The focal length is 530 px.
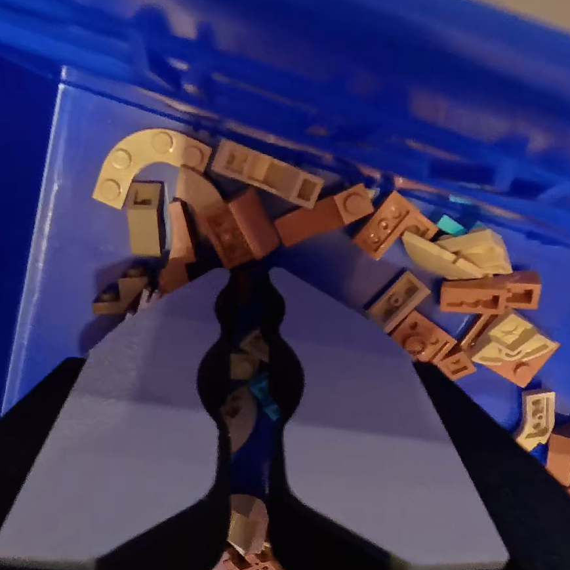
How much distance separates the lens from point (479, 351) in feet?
0.48

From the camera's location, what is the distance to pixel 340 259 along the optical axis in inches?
5.74

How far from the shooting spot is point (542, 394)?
15.5 cm

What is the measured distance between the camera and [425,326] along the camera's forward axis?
0.15m

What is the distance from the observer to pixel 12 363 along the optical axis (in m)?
0.15

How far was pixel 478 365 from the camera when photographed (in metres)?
0.16

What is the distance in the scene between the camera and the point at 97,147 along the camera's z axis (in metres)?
0.13
